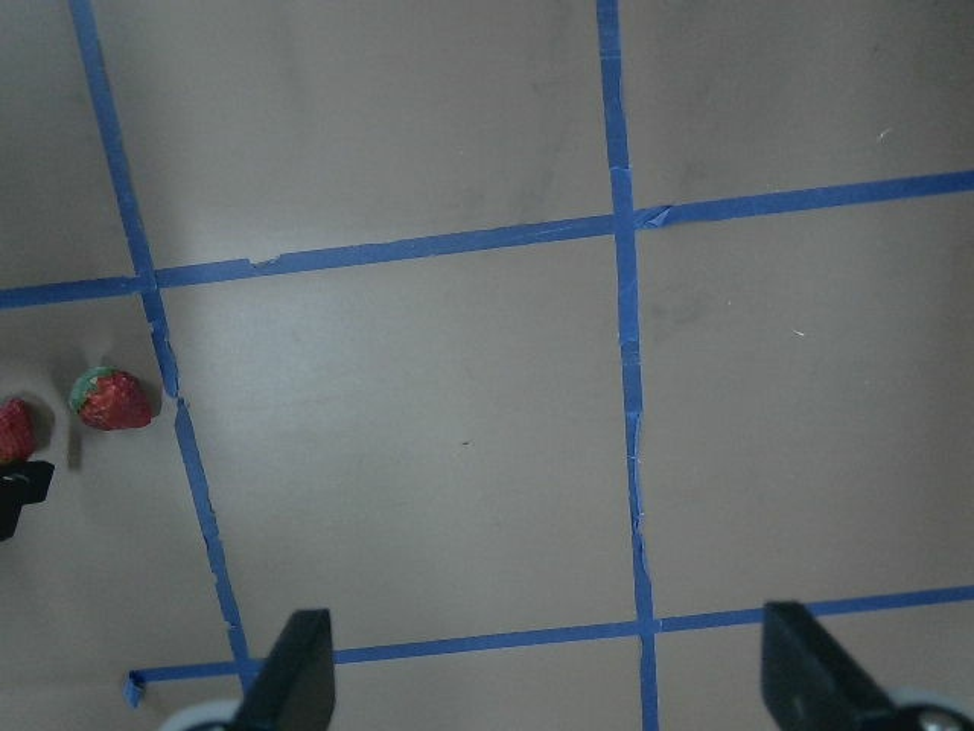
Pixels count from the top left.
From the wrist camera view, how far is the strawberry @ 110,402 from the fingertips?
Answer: 27.5 cm
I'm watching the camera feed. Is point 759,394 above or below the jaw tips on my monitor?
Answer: above
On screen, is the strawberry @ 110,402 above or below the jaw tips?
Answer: above
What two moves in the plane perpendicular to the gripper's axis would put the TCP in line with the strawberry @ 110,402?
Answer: left 20.0 cm, up 2.1 cm
